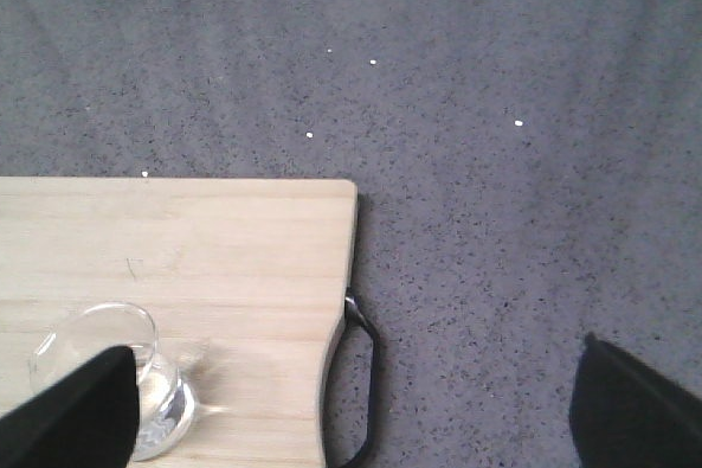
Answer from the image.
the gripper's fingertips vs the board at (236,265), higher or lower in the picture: lower
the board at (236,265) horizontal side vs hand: left
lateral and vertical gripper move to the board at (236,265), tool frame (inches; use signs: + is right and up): (-2.8, -2.6)
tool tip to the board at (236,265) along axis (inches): 8.0
